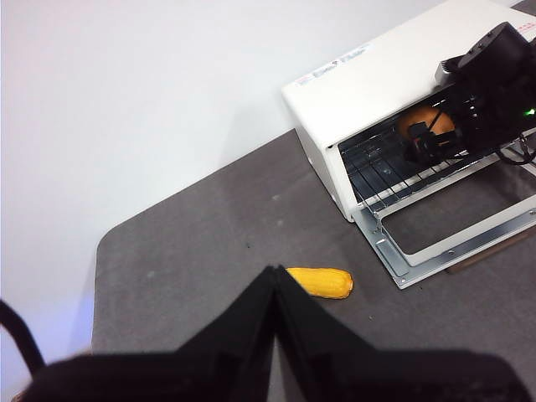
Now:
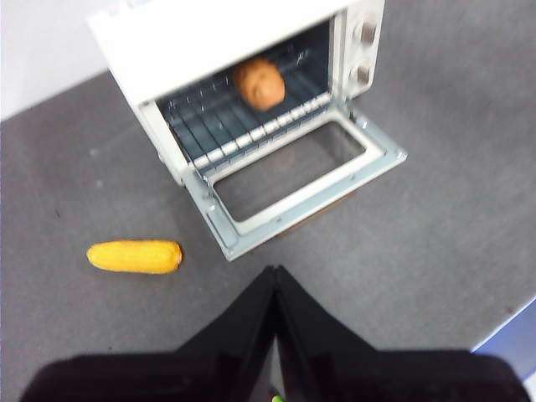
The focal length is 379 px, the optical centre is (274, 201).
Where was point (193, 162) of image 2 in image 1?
[364, 200]
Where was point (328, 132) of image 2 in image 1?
[498, 171]
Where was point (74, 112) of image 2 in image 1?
[260, 167]
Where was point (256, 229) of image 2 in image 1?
[428, 261]
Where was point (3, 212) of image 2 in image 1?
[208, 243]
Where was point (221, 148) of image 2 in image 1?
[391, 188]
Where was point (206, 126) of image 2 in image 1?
[375, 170]
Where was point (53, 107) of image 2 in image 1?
[244, 164]
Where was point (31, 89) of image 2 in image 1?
[230, 150]
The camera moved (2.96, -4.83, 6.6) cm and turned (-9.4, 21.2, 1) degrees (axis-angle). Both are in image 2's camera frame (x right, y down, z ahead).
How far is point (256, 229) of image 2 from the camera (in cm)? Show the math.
In image 1: (428, 261)
Lens distortion: small
Corrected for the turn = (428, 261) rotated by (9.4, -21.2, -1) degrees = (279, 194)
Parallax in y = 194 - 229 = -35 px
Pixels from centre = 194 - 201 = -7 px
Depth = (focal length · move down - pixels from centre · move ahead) / parallax = (379 · (-4.83) - (-7) · 6.6) / (-35) = (-1830.57 - (-46.2)) / (-35) = -1784.37 / (-35) = 51.0 cm
